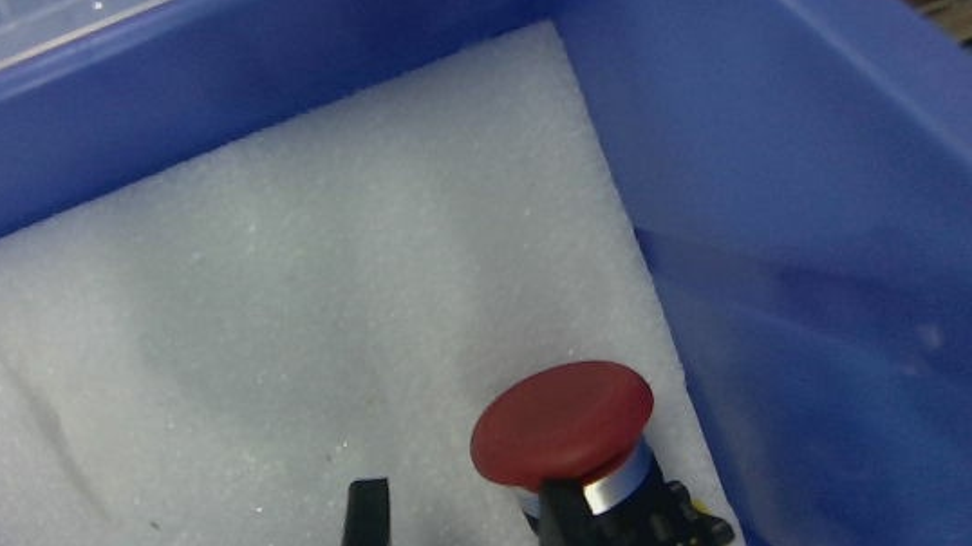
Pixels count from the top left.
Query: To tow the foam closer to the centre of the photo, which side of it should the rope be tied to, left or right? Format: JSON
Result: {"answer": "right"}
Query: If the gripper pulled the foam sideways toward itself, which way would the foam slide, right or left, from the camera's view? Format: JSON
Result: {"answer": "right"}
